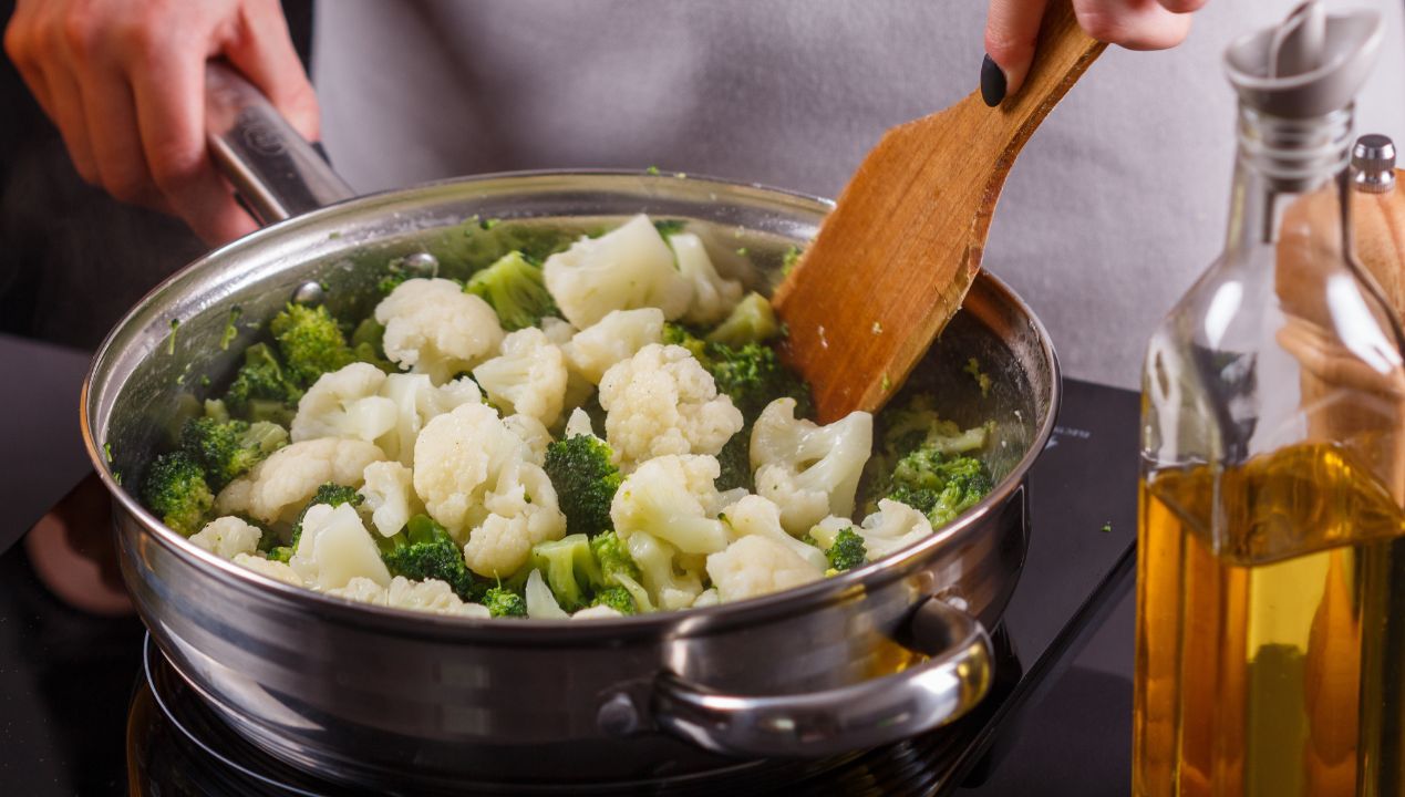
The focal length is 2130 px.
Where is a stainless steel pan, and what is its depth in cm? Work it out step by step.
Pixel: (547, 671)
Opposite edges: (83, 417), (990, 621)
Size in the image = sqrt((990 - 83)^2 + (621 - 417)^2) = 930 px
Real size: about 25.3 cm
Distance = focal length * real size / size in the image = 2130 * 25.3 / 930 = 57.9 cm
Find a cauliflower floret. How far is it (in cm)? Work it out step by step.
Pixel: (296, 478)
Opposite edges: (215, 509), (375, 446)
Size in the image = sqrt((375 - 215)^2 + (509 - 446)^2) = 172 px
Real size: about 5.7 cm
Distance = focal length * real size / size in the image = 2130 * 5.7 / 172 = 70.6 cm
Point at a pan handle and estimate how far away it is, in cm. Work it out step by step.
Pixel: (842, 704)
Opposite edges: (662, 727), (991, 665)
Size in the image = sqrt((991 - 662)^2 + (727 - 665)^2) = 335 px
Real size: about 8.5 cm
Distance = focal length * real size / size in the image = 2130 * 8.5 / 335 = 54.0 cm
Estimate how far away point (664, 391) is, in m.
0.70
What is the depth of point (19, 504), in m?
0.84
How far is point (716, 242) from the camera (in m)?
0.78
